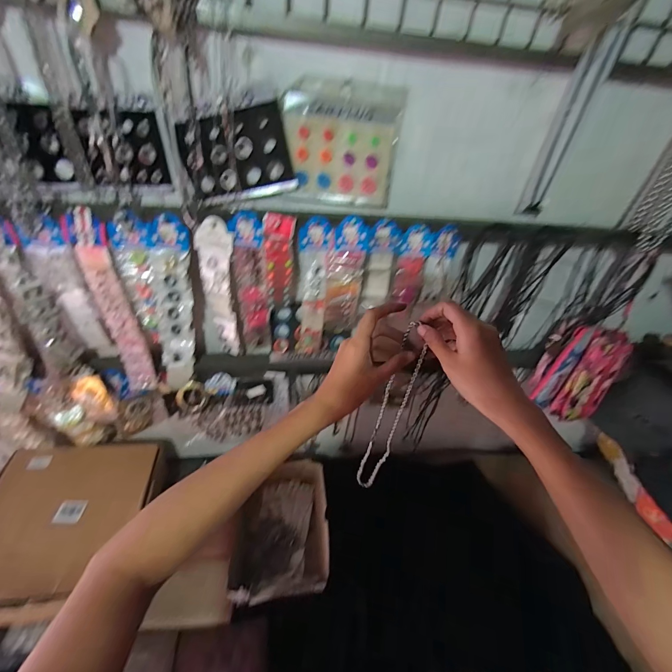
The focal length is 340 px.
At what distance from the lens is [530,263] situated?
0.52 metres

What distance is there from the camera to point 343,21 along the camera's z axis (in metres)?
0.37

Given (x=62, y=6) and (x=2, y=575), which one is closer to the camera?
(x=62, y=6)

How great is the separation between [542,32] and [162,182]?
49.7cm

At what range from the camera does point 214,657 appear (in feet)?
1.81

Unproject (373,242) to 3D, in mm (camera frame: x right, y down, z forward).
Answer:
(52, -131, 472)

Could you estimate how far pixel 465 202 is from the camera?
1.691 ft

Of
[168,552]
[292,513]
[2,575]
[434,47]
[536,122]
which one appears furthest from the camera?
[292,513]

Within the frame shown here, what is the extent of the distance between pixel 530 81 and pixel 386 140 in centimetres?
19.2

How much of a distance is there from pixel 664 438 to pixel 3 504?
3.924ft

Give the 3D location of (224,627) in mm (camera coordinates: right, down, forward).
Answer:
(-192, 502, 578)

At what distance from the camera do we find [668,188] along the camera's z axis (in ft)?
1.55

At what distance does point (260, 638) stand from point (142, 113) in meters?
0.81

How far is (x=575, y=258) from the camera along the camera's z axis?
1.997 ft

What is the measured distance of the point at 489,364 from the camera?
291 millimetres

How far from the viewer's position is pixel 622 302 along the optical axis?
0.56m

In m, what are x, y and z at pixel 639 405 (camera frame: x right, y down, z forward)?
(0.613, 0.140, 0.677)

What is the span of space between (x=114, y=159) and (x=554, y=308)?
0.76 m

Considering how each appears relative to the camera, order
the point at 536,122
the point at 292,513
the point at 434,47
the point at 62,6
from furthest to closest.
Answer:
the point at 292,513 > the point at 536,122 > the point at 434,47 > the point at 62,6

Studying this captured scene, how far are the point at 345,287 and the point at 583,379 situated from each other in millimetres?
467

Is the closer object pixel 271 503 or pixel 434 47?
pixel 434 47

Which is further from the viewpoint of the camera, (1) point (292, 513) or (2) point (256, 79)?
(1) point (292, 513)

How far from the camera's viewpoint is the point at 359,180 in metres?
0.46
